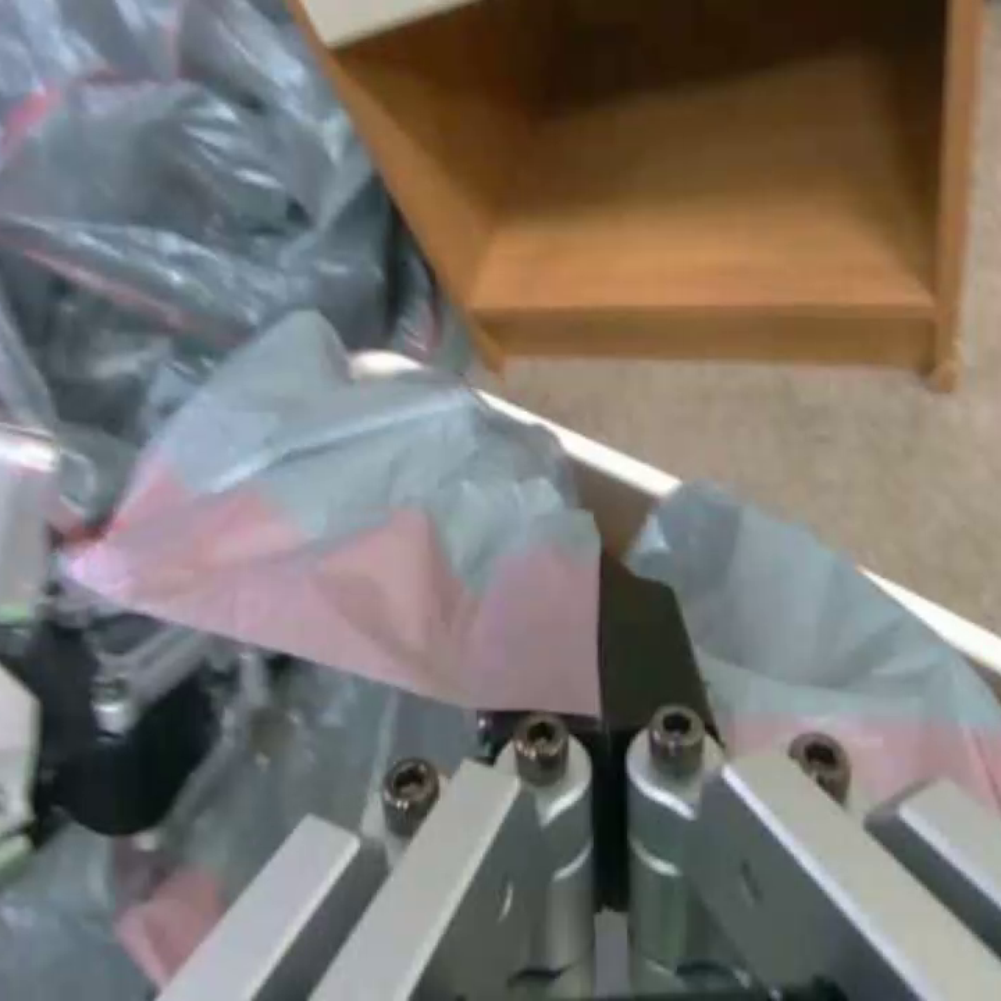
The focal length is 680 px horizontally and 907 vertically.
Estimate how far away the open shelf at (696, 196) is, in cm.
48.0
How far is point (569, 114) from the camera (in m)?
0.674
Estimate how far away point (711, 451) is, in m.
0.549
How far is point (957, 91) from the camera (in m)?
0.358
